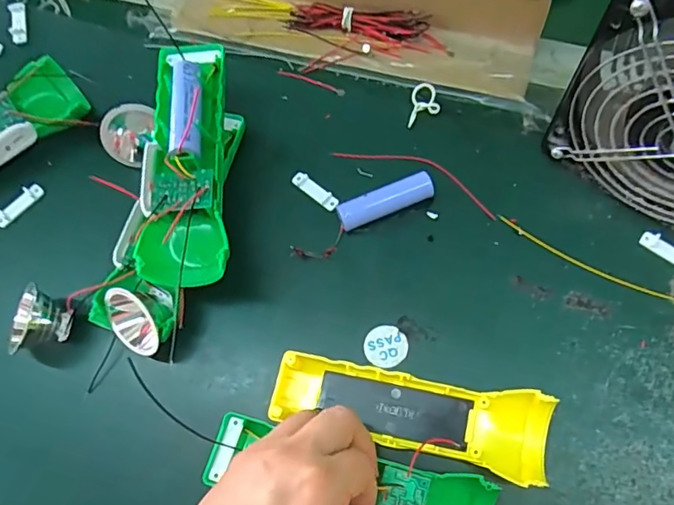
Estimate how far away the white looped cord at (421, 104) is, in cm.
38.8
